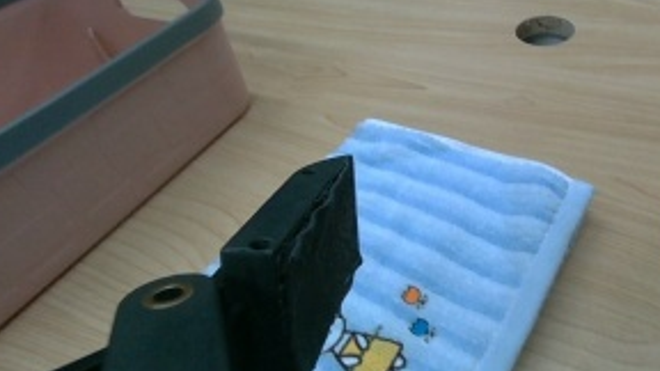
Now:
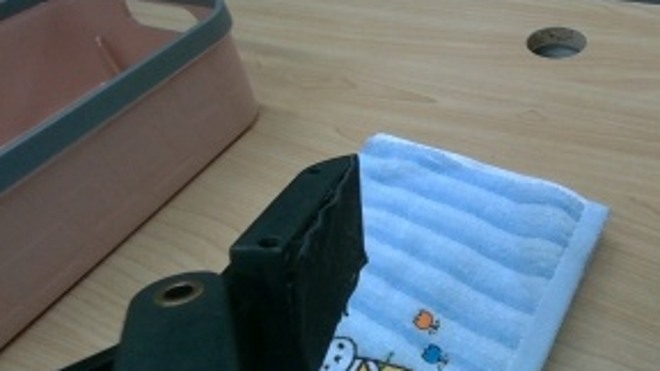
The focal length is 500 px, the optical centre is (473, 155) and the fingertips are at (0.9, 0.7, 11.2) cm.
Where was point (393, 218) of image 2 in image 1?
[382, 199]
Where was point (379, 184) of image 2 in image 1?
[369, 167]
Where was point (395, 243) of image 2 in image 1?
[383, 223]
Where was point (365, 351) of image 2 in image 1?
[354, 325]
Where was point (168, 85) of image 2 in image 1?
[159, 72]
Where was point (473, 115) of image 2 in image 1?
[462, 101]
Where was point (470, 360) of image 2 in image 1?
[457, 332]
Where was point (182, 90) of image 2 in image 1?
[173, 78]
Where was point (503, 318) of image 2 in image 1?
[489, 292]
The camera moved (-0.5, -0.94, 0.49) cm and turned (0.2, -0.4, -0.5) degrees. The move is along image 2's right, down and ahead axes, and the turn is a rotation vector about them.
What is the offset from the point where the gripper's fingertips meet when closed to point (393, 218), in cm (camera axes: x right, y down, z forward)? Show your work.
Match in image 1: (382, 199)
Lens distortion: small
Corrected for the turn = (382, 199) rotated by (-0.2, 0.4, 0.5) degrees = (385, 200)
Disparity in y = 200 − 218 = -18 px
Pixels from centre = 200 − 155 = 45 px
Depth = (focal length × move down − pixels from centre × move ahead) / disparity = (500 × (-0.94) − 45 × 0.49) / (-18) = (-470 − 22.05) / (-18) = -492.05 / (-18) = 27.3 cm
Right of the camera = (x − centre x) × depth / focal length = (393 − 473) × 27.3 / 500 = -4.4 cm
Down from the camera = (y − centre y) × depth / focal length = (218 − 155) × 27.3 / 500 = 3.4 cm
From the fingertips = (right, down, depth) − fingertips = (-4.4, 3.4, 27.3) − (0.9, 0.7, 11.2) = (-5.3, 2.7, 16.1) cm
Between the fingers? no
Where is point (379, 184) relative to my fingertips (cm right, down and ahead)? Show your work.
Match in image 1: (369, 167)
Lens distortion: small
Corrected for the turn = (369, 167) rotated by (-0.2, 0.4, 0.5) degrees = (373, 168)
Disparity in y = 168 − 184 = -16 px
Pixels from centre = 168 − 155 = 13 px
Depth = (focal length × move down − pixels from centre × move ahead) / disparity = (500 × (-0.94) − 13 × 0.49) / (-16) = (-470 − 6.37) / (-16) = -476.37 / (-16) = 29.8 cm
Right of the camera = (x − centre x) × depth / focal length = (379 − 473) × 29.8 / 500 = -5.6 cm
Down from the camera = (y − centre y) × depth / focal length = (184 − 155) × 29.8 / 500 = 1.7 cm
From the fingertips = (right, down, depth) − fingertips = (-5.6, 1.7, 29.8) − (0.9, 0.7, 11.2) = (-6.5, 1.0, 18.6) cm
Between the fingers? no
